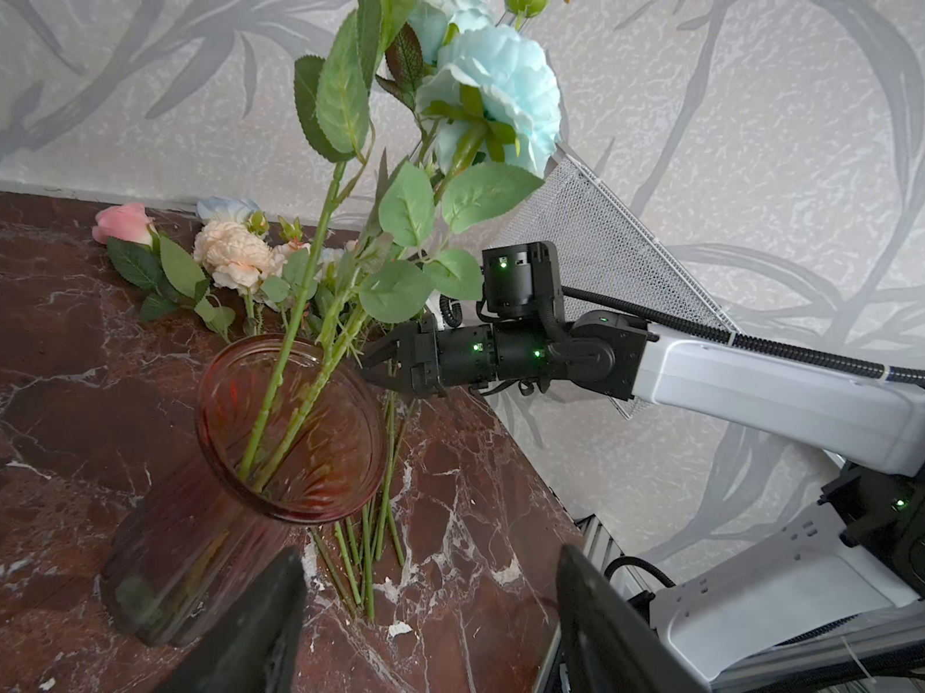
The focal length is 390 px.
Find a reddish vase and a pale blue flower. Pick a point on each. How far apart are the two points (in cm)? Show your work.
Reddish vase: at (206, 530), depth ~ 20.9 cm
Pale blue flower: at (495, 61), depth ~ 17.5 cm
Difference across the image ~ 26.1 cm
Depth difference = 20.9 - 17.5 = 3.4 cm
Total distance = sqrt(difference across the image**2 + depth difference**2) = sqrt(26.1**2 + 3.4**2) = 26.3 cm
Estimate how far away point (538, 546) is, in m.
0.593
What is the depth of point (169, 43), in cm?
42.5
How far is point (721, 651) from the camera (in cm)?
35.4
